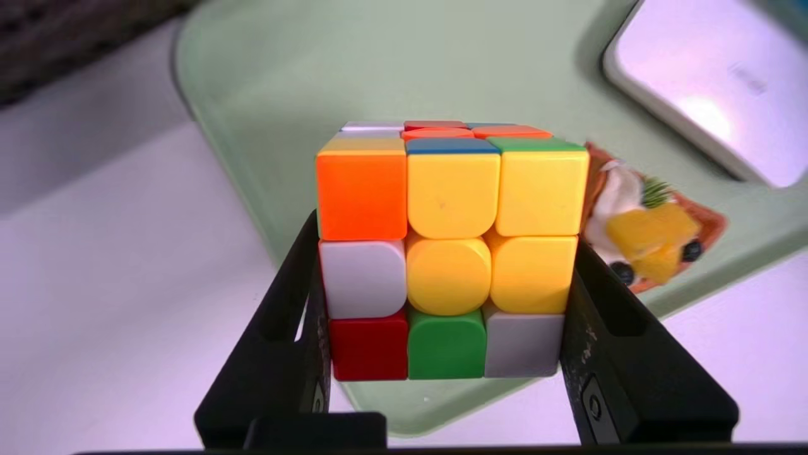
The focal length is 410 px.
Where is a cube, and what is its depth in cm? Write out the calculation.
Position in the image: (451, 253)
Edge pixels: (407, 276), (491, 277)
Apparent size = sqrt((491 - 407)^2 + (277 - 276)^2) = 84 px
Physical size ≈ 2.1 cm
Distance = focal length * physical size / apparent size = 410 * 2.1 / 84 = 10.2 cm
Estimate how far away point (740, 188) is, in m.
0.25
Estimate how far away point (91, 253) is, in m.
0.23
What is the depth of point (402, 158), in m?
0.09
